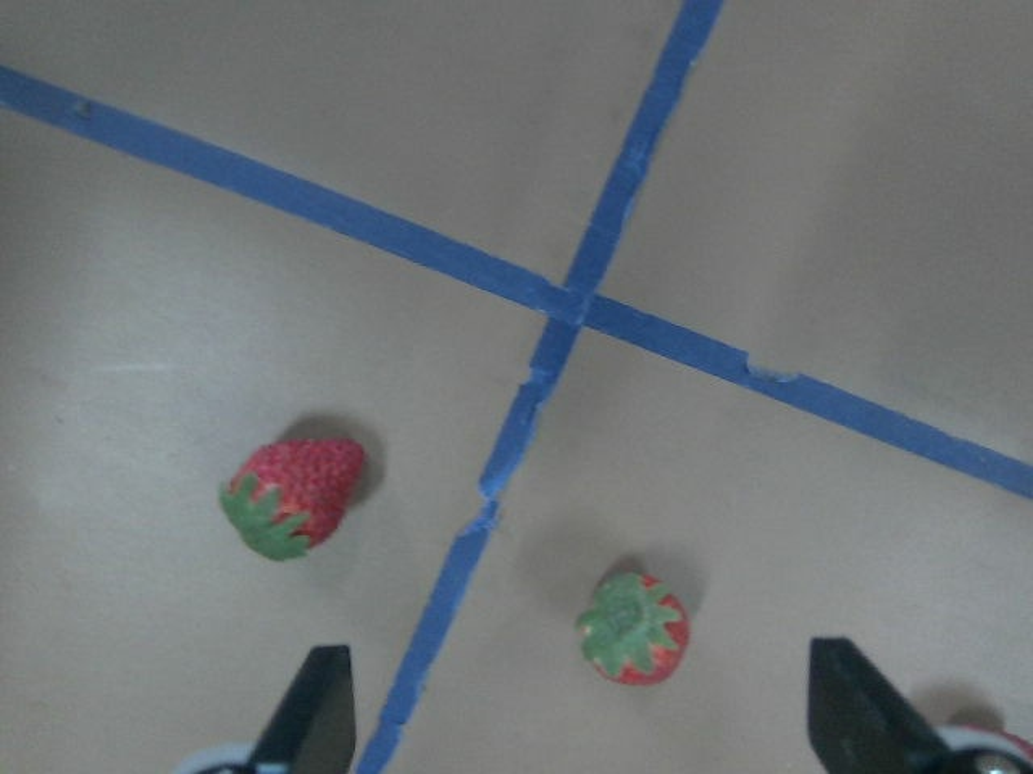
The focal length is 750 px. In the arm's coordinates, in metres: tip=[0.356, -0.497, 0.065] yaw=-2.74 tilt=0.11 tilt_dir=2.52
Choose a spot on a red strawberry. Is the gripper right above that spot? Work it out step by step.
Red strawberry: pixel (284, 500)
Going straight down, the gripper lands at: (547, 533)
Offset right in the image ≈ -0.070 m
Offset up in the image ≈ 0.024 m
Image right, in the arm's axes = (cos(yaw), sin(yaw)) = (cos(-2.74), sin(-2.74)) = (-0.920, -0.391)
Image up, in the arm's axes = (-sin(yaw), cos(yaw)) = (0.391, -0.920)
Move = offset right × image right + offset up × image up = -0.070 × (-0.920, -0.391) + 0.024 × (0.391, -0.920) = (0.074, 0.005) m
New position = tip + move = (0.356, -0.497) + (0.074, 0.005) = (0.430, -0.492) m
Length of the move = √(0.074² + 0.005²) = 0.074 m
Lined up (within 0.02 m)? 0.074 ≥ 0.02, so no
